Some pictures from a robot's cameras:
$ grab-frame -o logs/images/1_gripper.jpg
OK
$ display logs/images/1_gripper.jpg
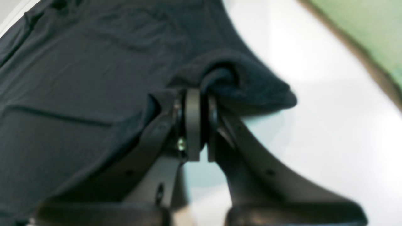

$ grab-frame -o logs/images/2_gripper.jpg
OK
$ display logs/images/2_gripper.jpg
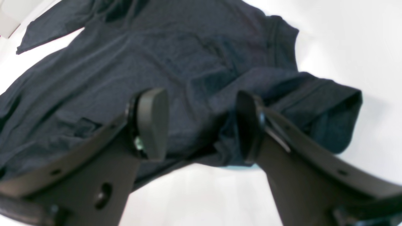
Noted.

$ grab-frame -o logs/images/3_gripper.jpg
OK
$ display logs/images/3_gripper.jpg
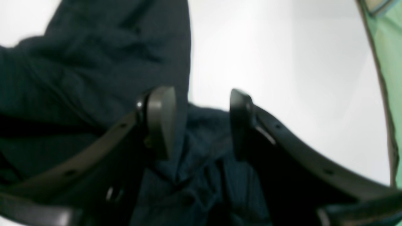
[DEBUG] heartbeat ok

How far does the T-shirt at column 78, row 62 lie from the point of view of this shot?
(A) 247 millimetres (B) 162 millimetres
(B) 162 millimetres

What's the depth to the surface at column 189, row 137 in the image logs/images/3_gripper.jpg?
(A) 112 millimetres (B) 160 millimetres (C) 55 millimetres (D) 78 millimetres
(B) 160 millimetres

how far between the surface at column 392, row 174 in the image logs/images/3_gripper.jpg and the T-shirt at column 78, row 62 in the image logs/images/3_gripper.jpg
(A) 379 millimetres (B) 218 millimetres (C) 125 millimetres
(A) 379 millimetres

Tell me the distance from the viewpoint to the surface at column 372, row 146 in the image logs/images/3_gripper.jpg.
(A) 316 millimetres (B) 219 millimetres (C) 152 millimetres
(B) 219 millimetres

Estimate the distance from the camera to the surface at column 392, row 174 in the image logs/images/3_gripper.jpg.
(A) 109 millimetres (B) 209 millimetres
(B) 209 millimetres

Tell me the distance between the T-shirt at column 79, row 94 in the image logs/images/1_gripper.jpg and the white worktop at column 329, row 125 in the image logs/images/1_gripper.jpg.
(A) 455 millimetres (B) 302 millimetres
(B) 302 millimetres

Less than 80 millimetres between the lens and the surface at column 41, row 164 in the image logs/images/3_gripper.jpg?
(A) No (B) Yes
(A) No

